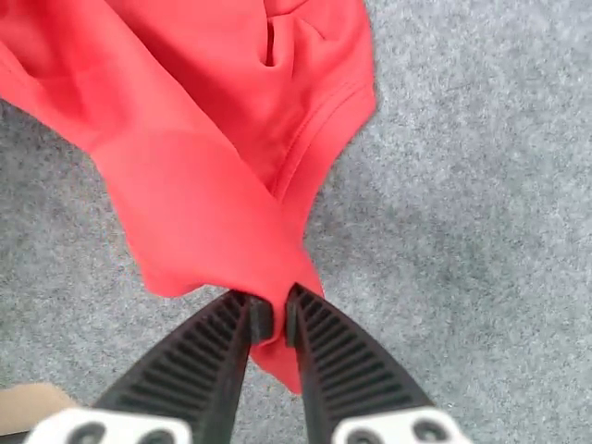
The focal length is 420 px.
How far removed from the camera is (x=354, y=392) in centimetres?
8.7

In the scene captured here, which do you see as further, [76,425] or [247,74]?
[247,74]

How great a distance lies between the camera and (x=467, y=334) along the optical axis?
0.298 meters

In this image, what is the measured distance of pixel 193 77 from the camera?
20.1 centimetres

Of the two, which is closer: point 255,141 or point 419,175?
point 255,141

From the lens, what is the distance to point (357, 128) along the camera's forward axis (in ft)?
0.817

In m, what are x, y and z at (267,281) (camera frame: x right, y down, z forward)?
(-0.012, 0.019, 0.131)

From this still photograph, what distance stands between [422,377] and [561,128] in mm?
195

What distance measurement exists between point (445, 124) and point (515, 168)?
0.194 ft

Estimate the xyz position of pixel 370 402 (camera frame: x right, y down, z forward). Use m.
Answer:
(0.013, 0.036, 0.084)

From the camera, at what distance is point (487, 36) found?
25.6cm

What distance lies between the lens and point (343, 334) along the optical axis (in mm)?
105

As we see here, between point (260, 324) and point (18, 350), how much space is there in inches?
8.16

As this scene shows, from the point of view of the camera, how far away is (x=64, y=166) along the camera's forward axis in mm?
233

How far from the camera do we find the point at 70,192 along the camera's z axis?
23.7 centimetres

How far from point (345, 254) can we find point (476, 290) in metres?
0.100

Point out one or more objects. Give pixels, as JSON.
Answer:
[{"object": "shirt", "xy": [204, 121]}]

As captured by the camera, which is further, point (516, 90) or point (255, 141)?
point (516, 90)
